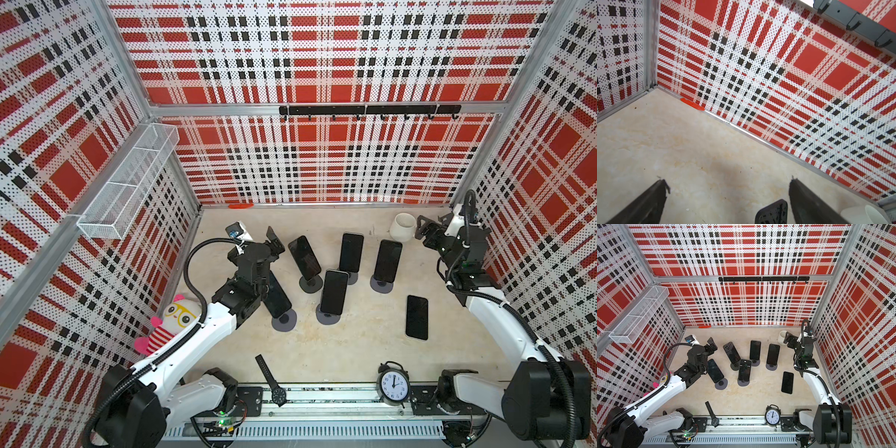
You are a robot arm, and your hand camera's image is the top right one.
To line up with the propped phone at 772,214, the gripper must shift right.
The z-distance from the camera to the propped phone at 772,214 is 20 cm.
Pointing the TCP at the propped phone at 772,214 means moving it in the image down.
